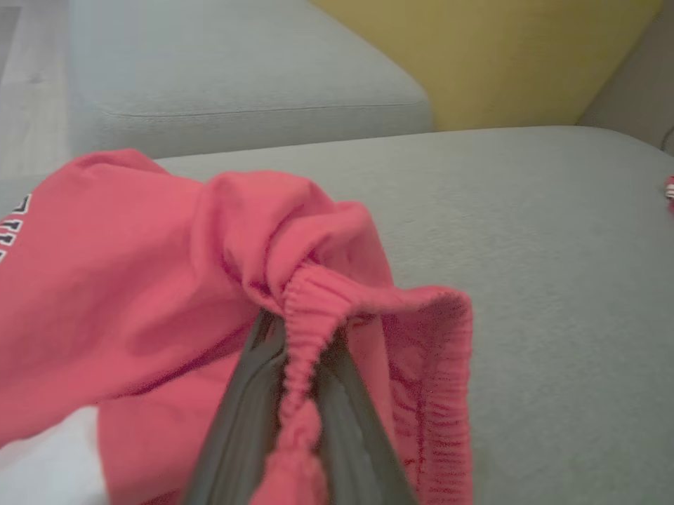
**Question:** How far does the camera sit from the point at x=408, y=223?
**Answer:** Approx. 26.0 cm.

**Question:** how far away is the point at x=312, y=171 from the camera in this shot
**Answer:** Approx. 29.0 cm.

**Question:** Range to the point at x=283, y=91?
**Answer:** Approx. 47.2 cm.

